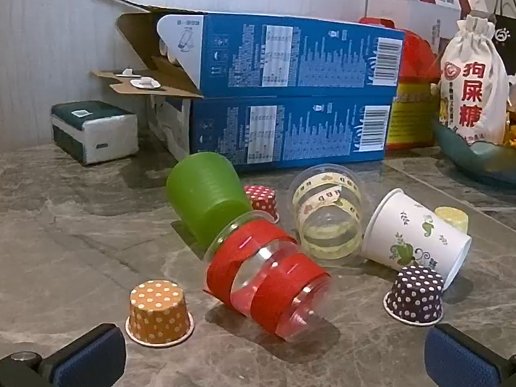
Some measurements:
Between the green cup seen at <206, 194> and the cardboard box seen at <427, 6>, the nearer to the camera turns out to be the green cup.
To fit around the orange dotted paper cup seen at <157, 320>, the fingers should spread 4 cm.
The distance from the camera to the orange dotted paper cup seen at <157, 320> comes out to 30 cm.
